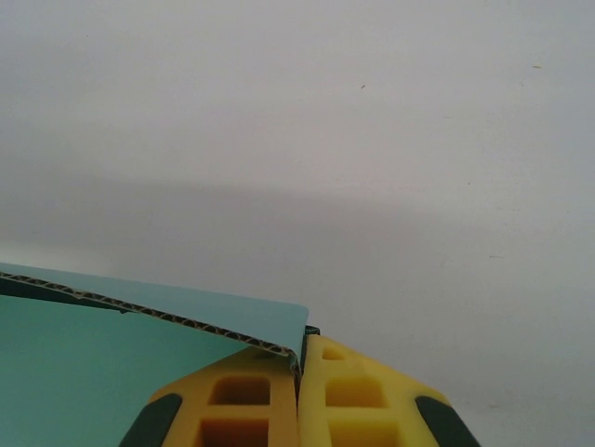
distance the spot at (299, 115) and the spot at (476, 360)
Measure in metres. Answer: Looks like 0.196 m.
Does the spot at (301, 285) lie beyond 0.1 m of the camera? Answer: Yes.
So how far away from us is the spot at (178, 26) in this picture, in metres? Answer: 0.336 m from the camera.
Judging from the image, how far is the spot at (412, 401) from the spot at (178, 26), in metres? Answer: My estimate is 0.372 m.
So which is further, the spot at (412, 401) or the spot at (525, 150)? Answer: the spot at (525, 150)
What's the distance to the spot at (476, 360) from the camera position, in metres? Answer: It's about 0.186 m away.
